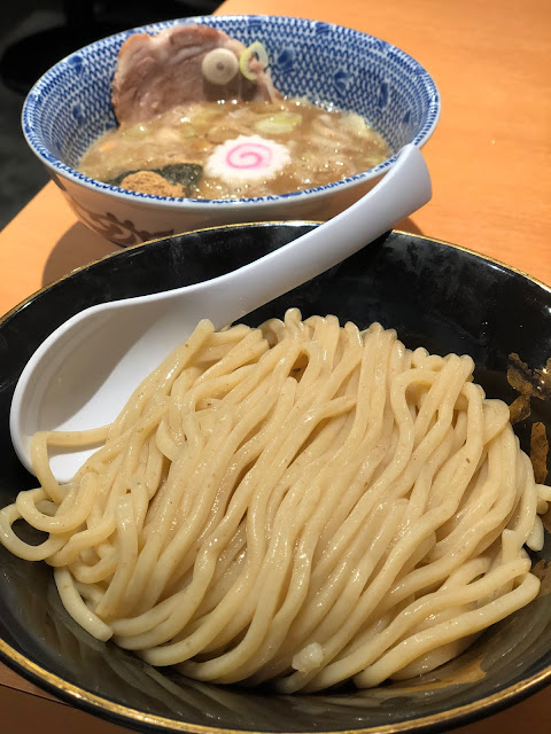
**Question:** How do the pork chashu slice seen at (177,72) and the white ceramic spoon seen at (169,317) compare, which is closer to the camera? Answer in a sentence.
**Answer:** The white ceramic spoon is closer.

**Question:** How long is the bowl rim seen at (214,203)? Answer in a sentence.
**Answer:** I'd put the bowl rim seen at (214,203) at 15.3 cm.

